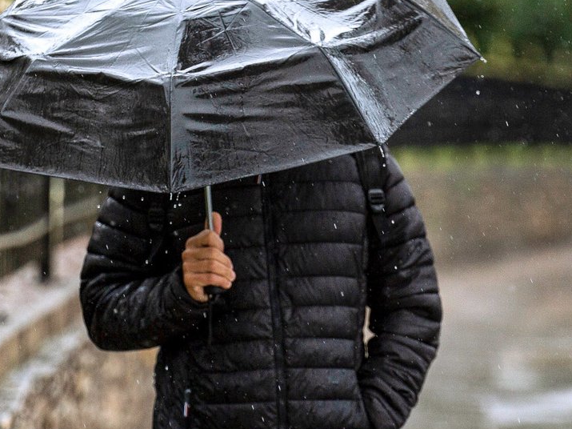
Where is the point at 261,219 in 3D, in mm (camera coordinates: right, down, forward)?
(-58, 12, 6731)

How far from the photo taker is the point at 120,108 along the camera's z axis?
6242 millimetres

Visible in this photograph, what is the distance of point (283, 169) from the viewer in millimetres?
6168

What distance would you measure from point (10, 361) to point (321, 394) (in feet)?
17.2

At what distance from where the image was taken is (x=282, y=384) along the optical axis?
6.65 metres

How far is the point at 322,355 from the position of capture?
22.0 ft

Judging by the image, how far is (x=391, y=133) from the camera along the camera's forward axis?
6227 millimetres

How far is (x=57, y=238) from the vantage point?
17.9 m

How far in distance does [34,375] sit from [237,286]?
5022 millimetres

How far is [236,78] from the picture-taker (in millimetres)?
6168

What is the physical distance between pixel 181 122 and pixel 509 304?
67.8 ft

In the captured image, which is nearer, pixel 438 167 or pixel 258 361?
pixel 258 361

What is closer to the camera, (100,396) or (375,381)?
(375,381)

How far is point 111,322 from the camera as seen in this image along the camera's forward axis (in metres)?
6.94

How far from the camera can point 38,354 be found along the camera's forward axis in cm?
1279

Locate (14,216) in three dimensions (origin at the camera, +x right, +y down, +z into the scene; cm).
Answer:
(-135, 1, 1444)

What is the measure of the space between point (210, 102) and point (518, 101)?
32.9 metres

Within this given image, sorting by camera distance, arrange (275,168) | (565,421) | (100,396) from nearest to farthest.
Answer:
(275,168)
(100,396)
(565,421)

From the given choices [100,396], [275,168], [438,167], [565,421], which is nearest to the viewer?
[275,168]

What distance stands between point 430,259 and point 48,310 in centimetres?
674

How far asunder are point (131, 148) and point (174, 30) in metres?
0.32

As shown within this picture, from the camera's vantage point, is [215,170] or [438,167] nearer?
[215,170]

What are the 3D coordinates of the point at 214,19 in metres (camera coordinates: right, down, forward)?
(-0.16, -0.43, 6.38)
